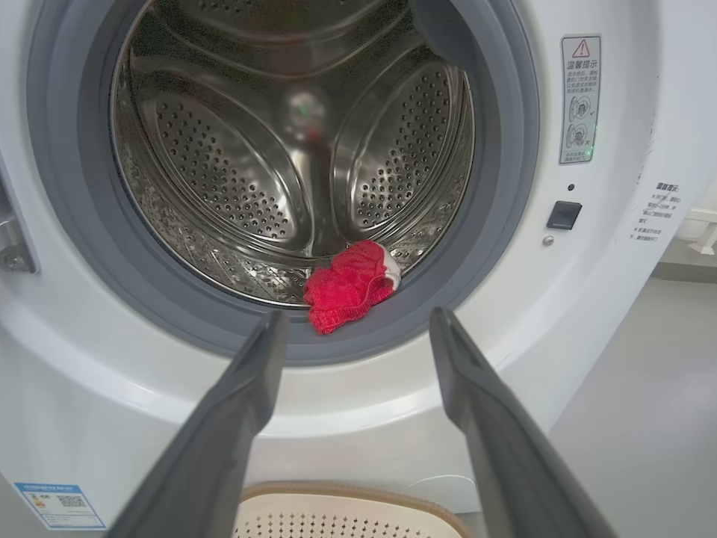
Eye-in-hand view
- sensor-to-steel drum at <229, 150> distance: 56.0 centimetres.
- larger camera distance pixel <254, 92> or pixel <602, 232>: Pixel <254, 92>.
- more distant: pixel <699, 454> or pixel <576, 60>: Pixel <699, 454>.
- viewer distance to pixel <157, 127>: 50.5 centimetres.
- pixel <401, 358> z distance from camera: 34.3 centimetres.
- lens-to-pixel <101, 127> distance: 23.5 centimetres.
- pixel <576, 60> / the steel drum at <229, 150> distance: 48.2 centimetres.
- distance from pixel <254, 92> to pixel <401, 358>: 42.7 centimetres.
